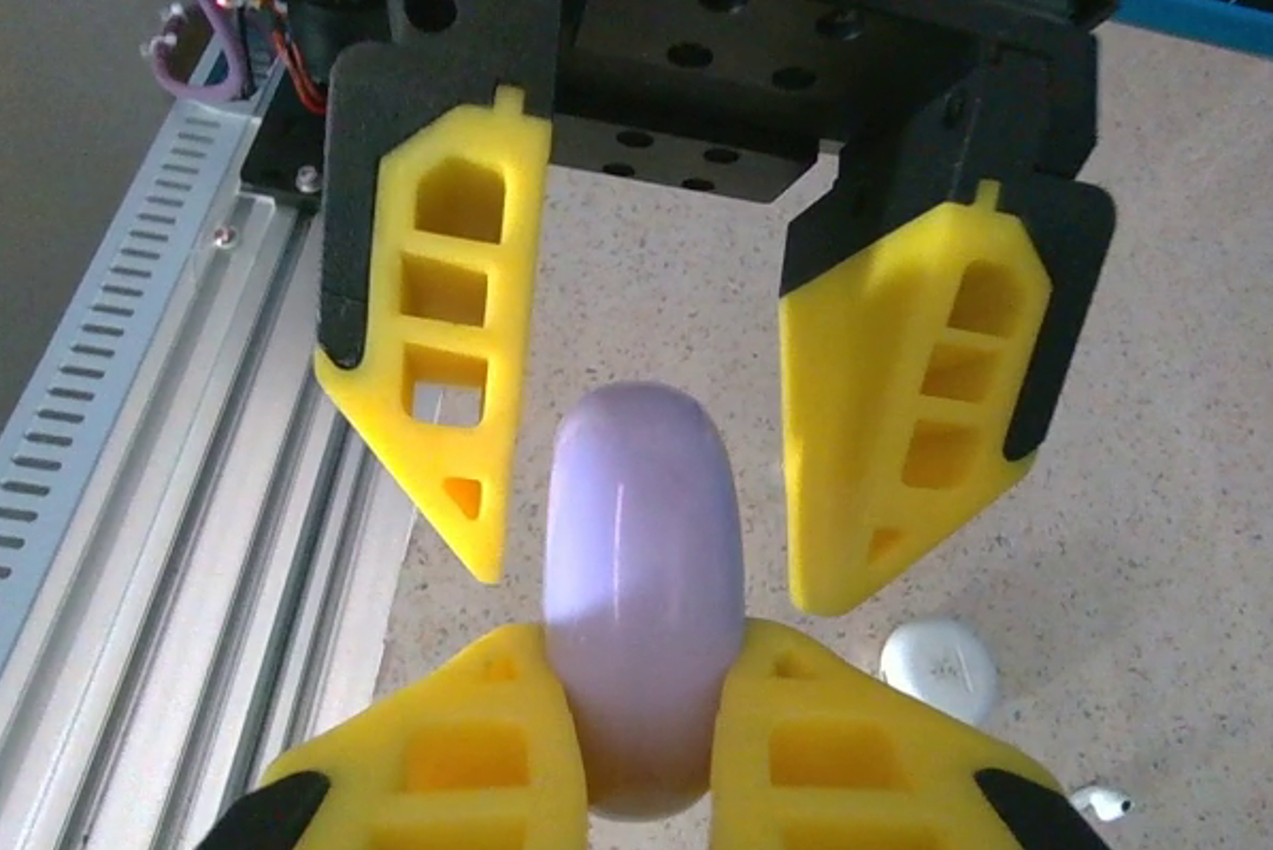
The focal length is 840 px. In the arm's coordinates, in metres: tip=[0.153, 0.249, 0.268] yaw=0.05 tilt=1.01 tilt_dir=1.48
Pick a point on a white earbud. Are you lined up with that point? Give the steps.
White earbud: at (1108, 802)
Spot straight below the gripper: (647, 678)
Offset right in the picture ≈ 0.252 m
Offset up in the picture ≈ -0.001 m
Picture right, in the arm's axes = (cos(yaw), sin(yaw)) = (cos(0.05), sin(0.05)) = (0.999, 0.050)
Picture up, in the arm's axes = (-sin(yaw), cos(yaw)) = (-0.050, 0.999)
Move = offset right × picture right + offset up × picture up = 0.252 × (0.999, 0.050) + (-0.001) × (-0.050, 0.999) = (0.252, 0.012) m
Target = tip + move = (0.153, 0.249) + (0.252, 0.012) = (0.405, 0.261) m
Length of the move = √(0.252² + 0.012²) = 0.252 m
Lined up (within 0.02 m)? 0.252 ≥ 0.02, so no
